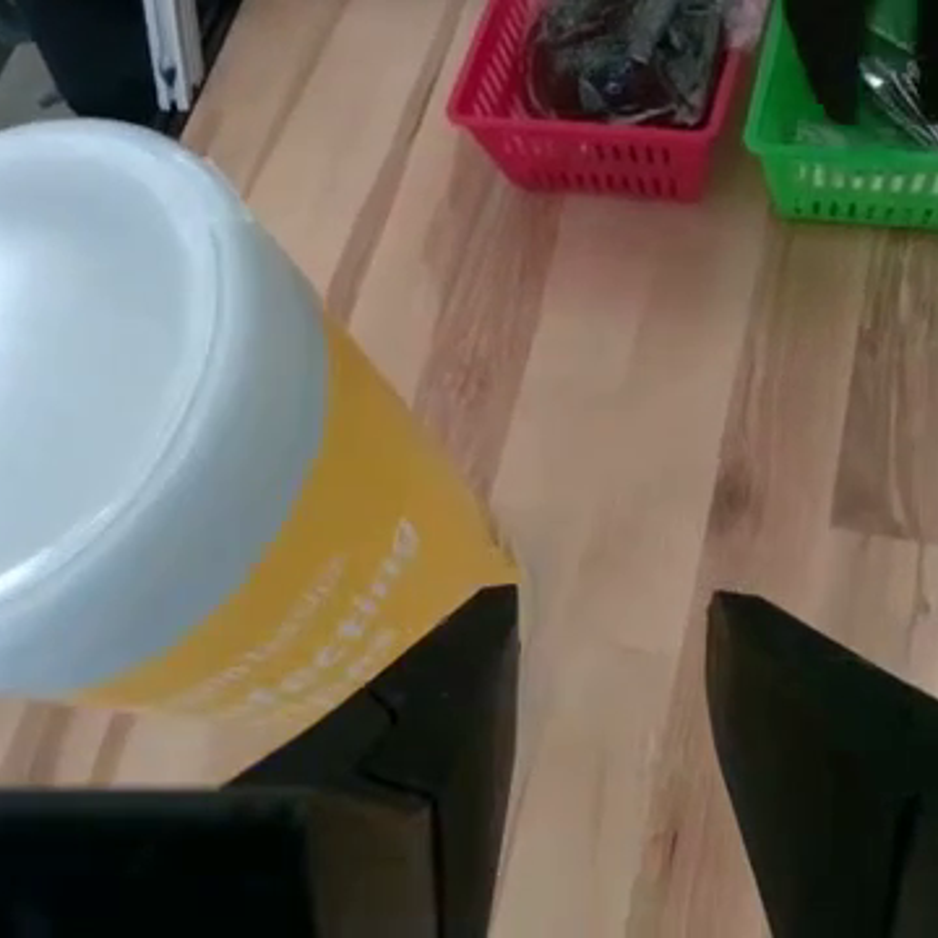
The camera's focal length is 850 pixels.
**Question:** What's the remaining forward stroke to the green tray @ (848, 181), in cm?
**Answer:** 24.4 centimetres

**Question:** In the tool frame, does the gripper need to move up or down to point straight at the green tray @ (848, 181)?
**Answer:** up

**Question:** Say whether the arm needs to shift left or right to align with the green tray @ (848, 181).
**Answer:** right

